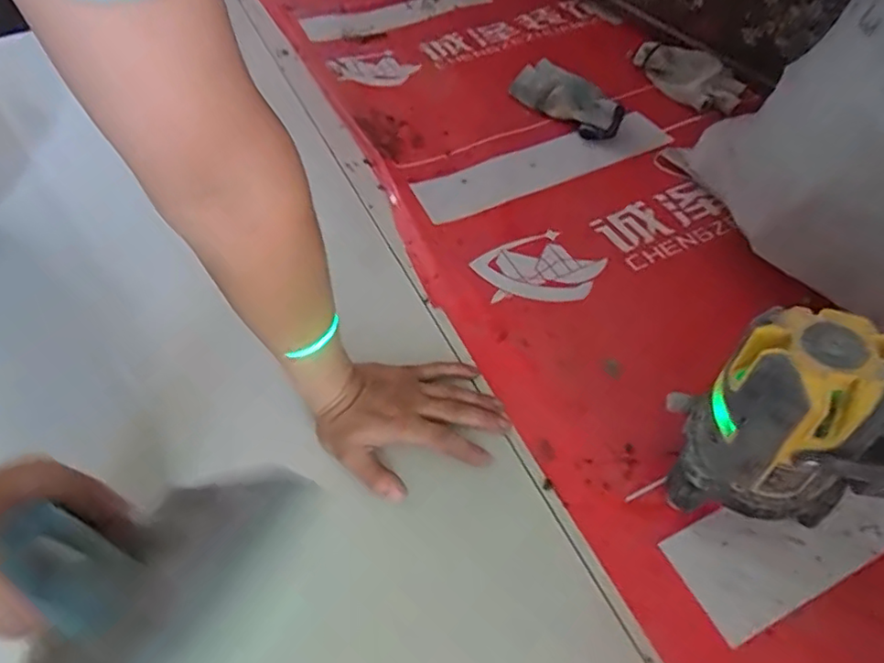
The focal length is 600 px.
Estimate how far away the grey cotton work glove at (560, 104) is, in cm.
80.8
